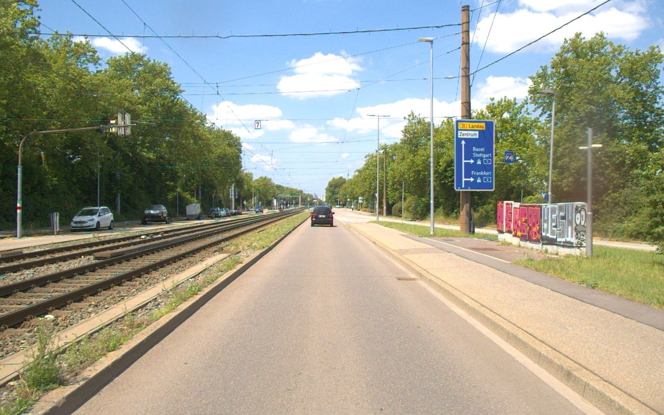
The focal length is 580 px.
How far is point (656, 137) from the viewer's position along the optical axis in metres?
40.8

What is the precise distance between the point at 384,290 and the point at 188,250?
39.1 ft

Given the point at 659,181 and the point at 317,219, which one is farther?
the point at 317,219

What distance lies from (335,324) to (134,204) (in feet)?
217

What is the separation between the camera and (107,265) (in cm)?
1520

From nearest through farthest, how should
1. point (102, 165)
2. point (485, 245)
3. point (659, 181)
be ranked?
point (659, 181)
point (485, 245)
point (102, 165)

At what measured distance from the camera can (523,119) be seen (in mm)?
53494

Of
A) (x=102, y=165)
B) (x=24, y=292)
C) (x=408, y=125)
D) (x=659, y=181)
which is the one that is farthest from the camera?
(x=408, y=125)

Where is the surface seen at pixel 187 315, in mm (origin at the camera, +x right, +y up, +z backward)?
(-1945, -1391, -7853)

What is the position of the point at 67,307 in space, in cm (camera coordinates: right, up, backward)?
(-407, -147, -901)

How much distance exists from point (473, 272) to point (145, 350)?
7.74 m

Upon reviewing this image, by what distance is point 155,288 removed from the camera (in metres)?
9.89

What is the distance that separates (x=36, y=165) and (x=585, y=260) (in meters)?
40.7

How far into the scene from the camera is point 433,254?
1652 cm

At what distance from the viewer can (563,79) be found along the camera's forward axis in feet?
141

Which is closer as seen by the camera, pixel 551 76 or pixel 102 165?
pixel 551 76

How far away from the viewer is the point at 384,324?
755cm

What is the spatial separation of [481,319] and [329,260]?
9.05 metres

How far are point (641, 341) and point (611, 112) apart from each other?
39.7 m

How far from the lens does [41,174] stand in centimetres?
4429

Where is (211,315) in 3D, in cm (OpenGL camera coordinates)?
(-167, -143, -811)

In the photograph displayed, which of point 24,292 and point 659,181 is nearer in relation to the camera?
point 24,292

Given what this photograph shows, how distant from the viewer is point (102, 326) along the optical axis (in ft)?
22.1
